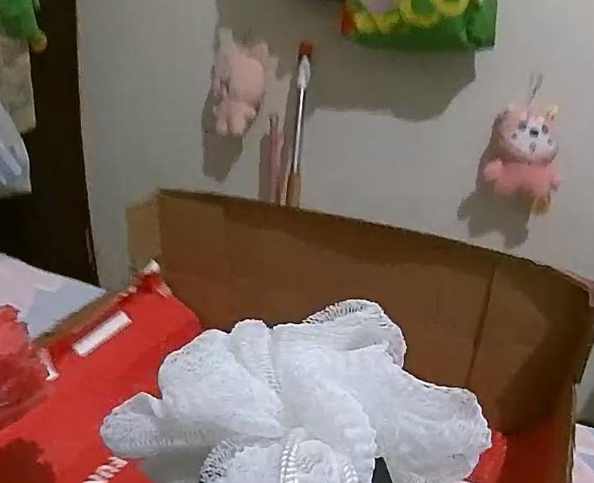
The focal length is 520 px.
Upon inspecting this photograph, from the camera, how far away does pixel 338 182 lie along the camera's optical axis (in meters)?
1.424

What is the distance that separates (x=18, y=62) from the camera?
4.466 ft

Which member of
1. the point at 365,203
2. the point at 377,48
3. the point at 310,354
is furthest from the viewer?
the point at 365,203

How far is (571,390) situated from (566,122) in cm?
102.0

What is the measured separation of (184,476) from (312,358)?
40 millimetres

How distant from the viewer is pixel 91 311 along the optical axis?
1.274 ft

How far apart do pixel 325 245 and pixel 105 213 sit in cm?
162.5

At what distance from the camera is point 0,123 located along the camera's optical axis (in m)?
1.258

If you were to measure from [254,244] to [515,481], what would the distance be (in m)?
0.266

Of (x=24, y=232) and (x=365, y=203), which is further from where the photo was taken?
(x=24, y=232)

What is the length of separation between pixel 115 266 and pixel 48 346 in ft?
5.388

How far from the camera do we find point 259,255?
0.416 metres

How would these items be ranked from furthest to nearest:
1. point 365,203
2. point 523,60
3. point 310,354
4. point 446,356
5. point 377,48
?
point 365,203
point 377,48
point 523,60
point 446,356
point 310,354

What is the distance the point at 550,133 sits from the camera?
3.559 feet

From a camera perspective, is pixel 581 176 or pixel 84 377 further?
pixel 581 176

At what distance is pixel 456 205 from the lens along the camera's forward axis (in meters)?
1.305

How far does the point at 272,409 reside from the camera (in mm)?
105

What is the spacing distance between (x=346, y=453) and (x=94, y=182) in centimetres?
188.7

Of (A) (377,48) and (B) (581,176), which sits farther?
(A) (377,48)

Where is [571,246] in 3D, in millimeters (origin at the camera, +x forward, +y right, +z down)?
(1199, 696, -12)

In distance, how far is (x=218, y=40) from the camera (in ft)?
4.661

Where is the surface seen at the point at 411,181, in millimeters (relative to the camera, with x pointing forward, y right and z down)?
(1336, 295, -161)

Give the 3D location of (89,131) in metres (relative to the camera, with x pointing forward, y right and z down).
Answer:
(1.735, -0.727, -0.416)
